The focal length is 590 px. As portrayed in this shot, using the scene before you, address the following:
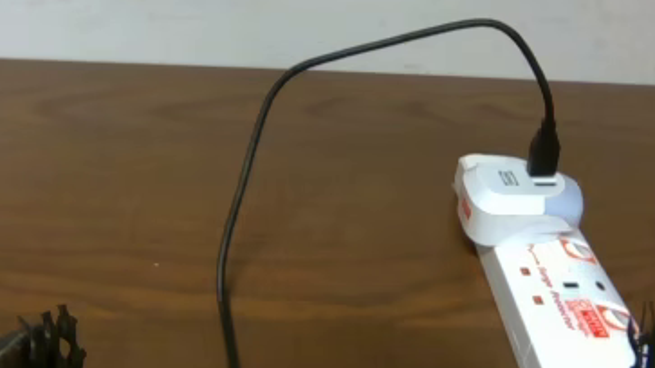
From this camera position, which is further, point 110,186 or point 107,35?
point 107,35

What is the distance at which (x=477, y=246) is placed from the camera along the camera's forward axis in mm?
370

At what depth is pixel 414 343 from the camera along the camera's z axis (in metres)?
0.307

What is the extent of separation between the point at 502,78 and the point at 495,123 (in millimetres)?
106

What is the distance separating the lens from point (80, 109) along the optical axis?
1.704 ft

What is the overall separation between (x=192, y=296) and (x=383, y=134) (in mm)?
229

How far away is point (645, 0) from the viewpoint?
0.571 m

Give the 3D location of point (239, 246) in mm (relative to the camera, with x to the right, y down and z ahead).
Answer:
(-55, 39, 370)

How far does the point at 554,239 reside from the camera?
13.12 inches

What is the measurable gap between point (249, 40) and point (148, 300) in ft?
1.122

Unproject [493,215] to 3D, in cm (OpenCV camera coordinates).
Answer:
(9.8, 1.8, 34.5)

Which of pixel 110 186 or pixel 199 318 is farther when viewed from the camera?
pixel 110 186

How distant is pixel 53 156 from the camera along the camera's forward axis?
45.1 centimetres

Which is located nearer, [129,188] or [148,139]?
[129,188]

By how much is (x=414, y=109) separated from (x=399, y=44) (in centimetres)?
9.9

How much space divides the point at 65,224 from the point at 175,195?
0.237 feet

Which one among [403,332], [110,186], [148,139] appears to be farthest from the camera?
[148,139]

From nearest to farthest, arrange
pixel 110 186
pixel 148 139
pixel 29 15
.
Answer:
pixel 110 186, pixel 148 139, pixel 29 15

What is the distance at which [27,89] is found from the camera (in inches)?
21.59

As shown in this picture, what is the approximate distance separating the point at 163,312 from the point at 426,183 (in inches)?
8.28

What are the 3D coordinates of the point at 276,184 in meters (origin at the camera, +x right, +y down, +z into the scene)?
(-0.036, 0.000, 0.427)

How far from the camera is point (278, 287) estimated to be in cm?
33.9

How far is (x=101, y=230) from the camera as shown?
1.243ft
